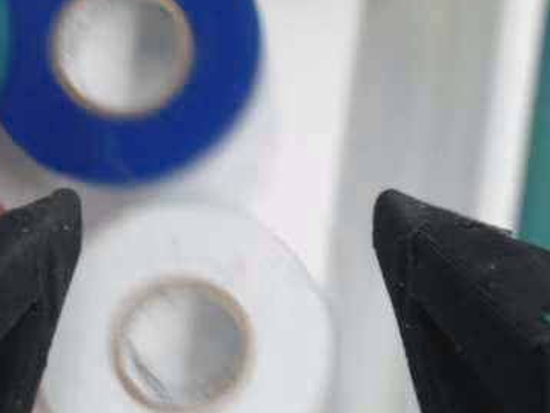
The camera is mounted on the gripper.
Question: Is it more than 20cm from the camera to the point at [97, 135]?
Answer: Yes.

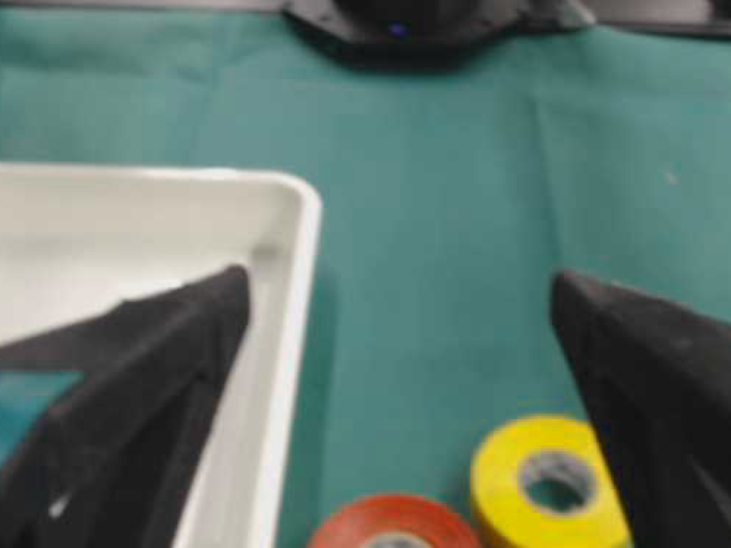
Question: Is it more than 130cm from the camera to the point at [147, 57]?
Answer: No.

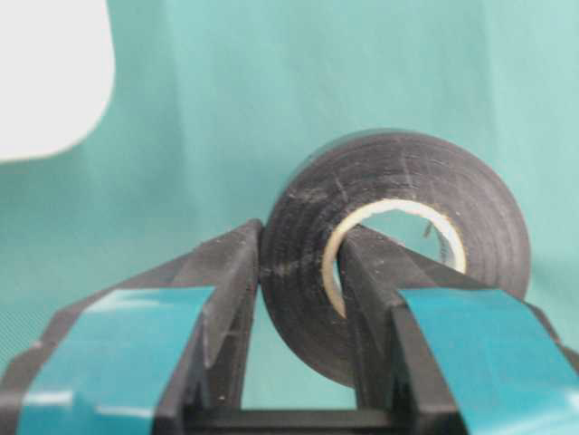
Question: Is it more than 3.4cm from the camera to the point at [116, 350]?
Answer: Yes.

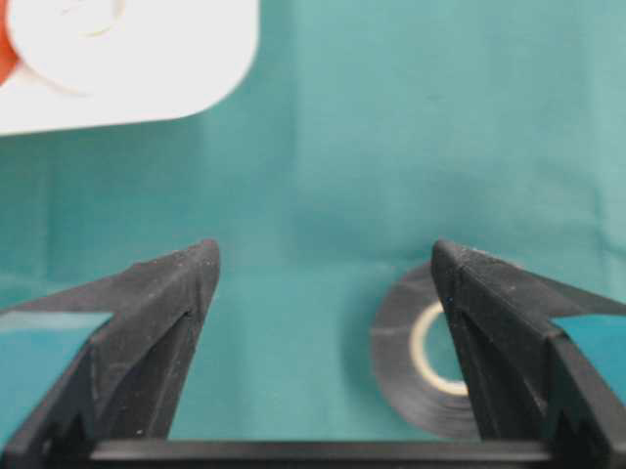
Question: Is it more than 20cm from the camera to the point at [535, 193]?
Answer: Yes.

